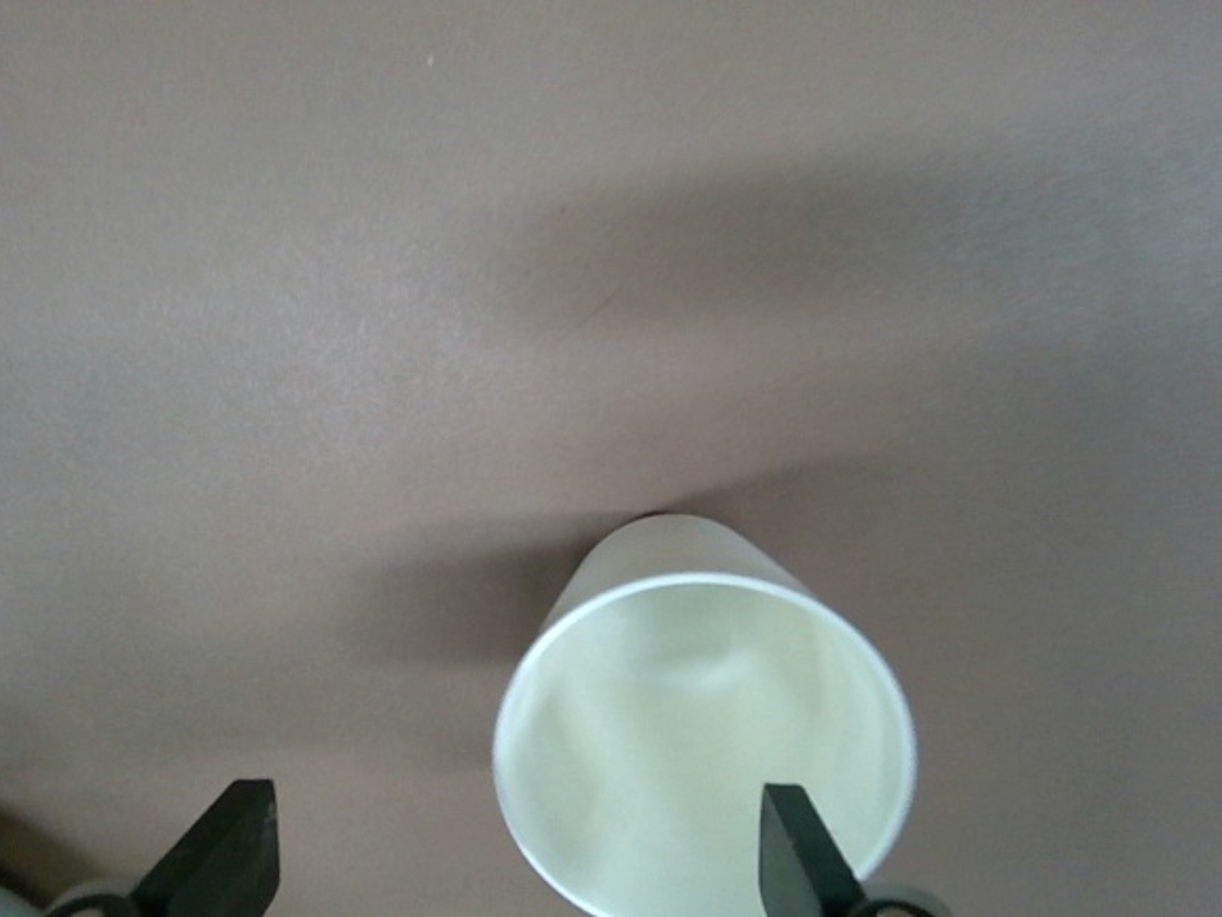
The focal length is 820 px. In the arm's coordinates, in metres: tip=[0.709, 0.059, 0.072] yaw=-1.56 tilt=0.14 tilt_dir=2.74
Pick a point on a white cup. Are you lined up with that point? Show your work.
White cup: at (687, 678)
Spot straight below the gripper: (518, 827)
Offset right in the image ≈ 0.039 m
Offset up in the image ≈ 0.003 m
Image right, in the arm's axes = (cos(yaw), sin(yaw)) = (cos(-1.56), sin(-1.56)) = (0.011, -1.000)
Image up, in the arm's axes = (-sin(yaw), cos(yaw)) = (1.000, 0.011)
Move = offset right · image right + offset up · image up = 0.039 · (0.011, -1.000) + 0.003 · (1.000, 0.011) = (0.003, -0.039) m
Target = tip + move = (0.709, 0.059) + (0.003, -0.039) = (0.712, 0.020) m
Length of the move = √(0.003² + (-0.039)²) = 0.039 m
Lined up (within 0.02 m)? 0.039 ≥ 0.02, so no
